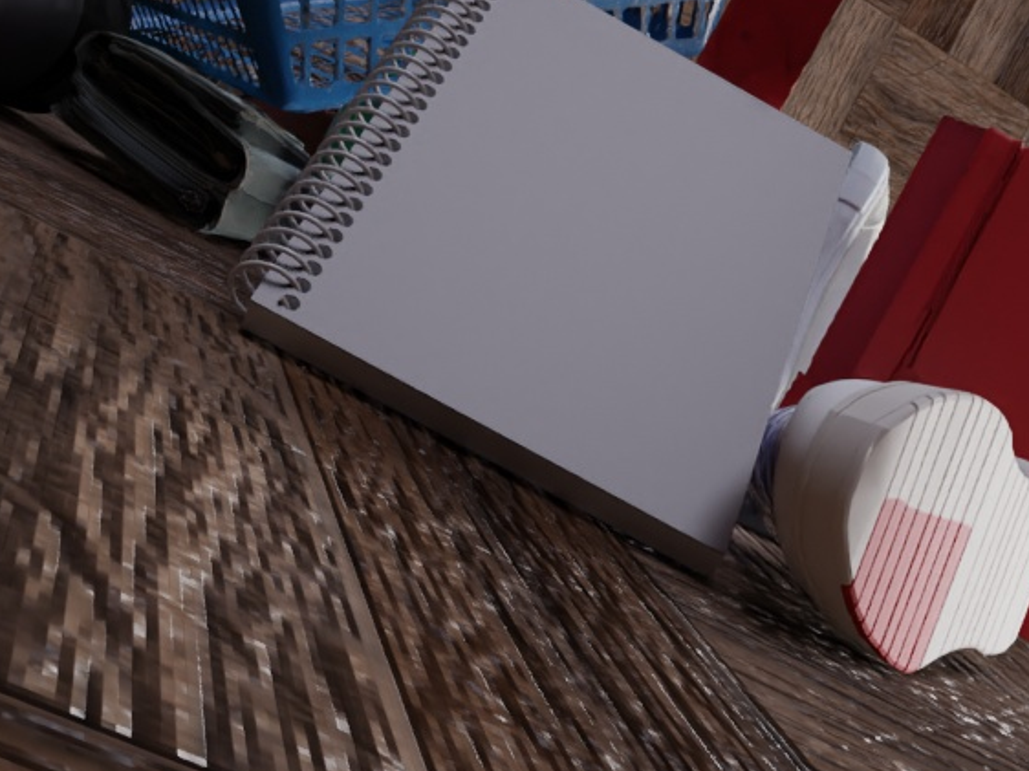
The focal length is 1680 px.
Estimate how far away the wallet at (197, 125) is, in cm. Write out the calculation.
Opposite edges: (73, 68), (279, 202)
Physical size ≈ 10.6 cm
Apparent size = √((279 - 73)² + (202 - 68)²) = 246 px
Depth = focal length × physical size / apparent size = 1680 × 10.6 / 246 = 72.4 cm
